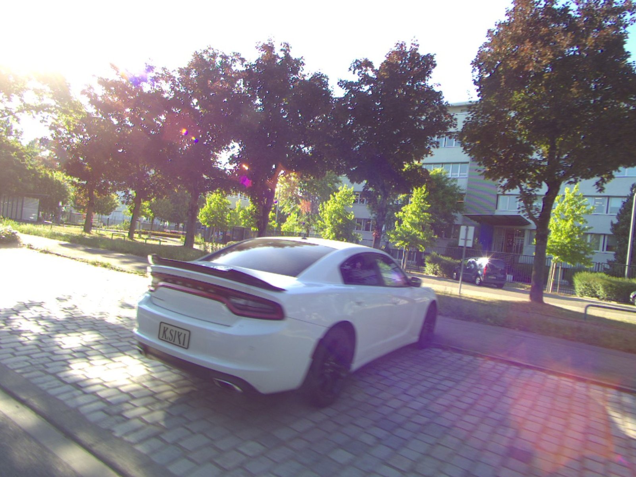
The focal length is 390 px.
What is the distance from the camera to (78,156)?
30.7 meters

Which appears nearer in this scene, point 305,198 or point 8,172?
point 8,172

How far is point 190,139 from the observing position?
71.1 feet

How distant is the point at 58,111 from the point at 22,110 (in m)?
1.51

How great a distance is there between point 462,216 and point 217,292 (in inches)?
1850

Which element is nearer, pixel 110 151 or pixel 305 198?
pixel 110 151

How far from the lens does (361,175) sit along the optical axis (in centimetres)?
1663

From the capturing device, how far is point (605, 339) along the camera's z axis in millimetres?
7549

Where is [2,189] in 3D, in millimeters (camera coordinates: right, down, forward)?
(-31269, -4643, 40228)

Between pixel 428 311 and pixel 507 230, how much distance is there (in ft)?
158

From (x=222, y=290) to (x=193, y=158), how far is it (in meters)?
20.9

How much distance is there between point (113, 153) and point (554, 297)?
2920cm

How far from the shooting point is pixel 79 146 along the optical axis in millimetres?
30598

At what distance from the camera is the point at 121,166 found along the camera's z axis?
2824 cm

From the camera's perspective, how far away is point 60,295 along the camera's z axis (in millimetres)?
7451

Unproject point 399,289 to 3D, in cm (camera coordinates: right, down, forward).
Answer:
(107, 64, 508)

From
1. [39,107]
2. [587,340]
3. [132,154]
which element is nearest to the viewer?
[587,340]

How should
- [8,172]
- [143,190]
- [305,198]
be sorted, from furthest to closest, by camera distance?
[305,198]
[8,172]
[143,190]

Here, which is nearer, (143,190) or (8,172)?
(143,190)

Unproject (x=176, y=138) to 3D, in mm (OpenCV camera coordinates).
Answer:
(-7726, -5269, 21909)

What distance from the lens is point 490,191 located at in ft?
147

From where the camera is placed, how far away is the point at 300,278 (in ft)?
11.5

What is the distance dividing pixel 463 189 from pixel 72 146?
39578mm
